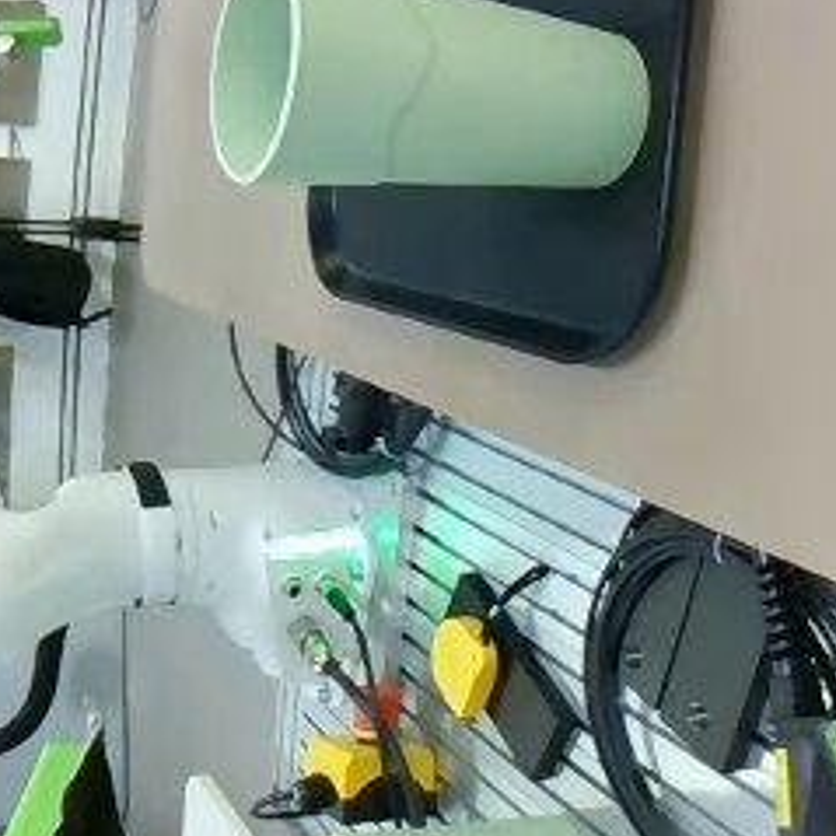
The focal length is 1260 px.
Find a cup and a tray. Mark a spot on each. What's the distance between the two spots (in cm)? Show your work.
Cup: pixel (351, 75), depth: about 42.0 cm
Tray: pixel (547, 274), depth: about 56.3 cm
Offset across the image: about 9.6 cm
Depth offset = 56.3 - 42.0 = 14.3 cm
Straight-line distance = sqrt(offset across the image^2 + depth offset^2) = sqrt(9.6^2 + 14.3^2) = 17.2 cm
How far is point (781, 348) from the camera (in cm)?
43.5
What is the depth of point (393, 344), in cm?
69.6
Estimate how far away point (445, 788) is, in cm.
93.2
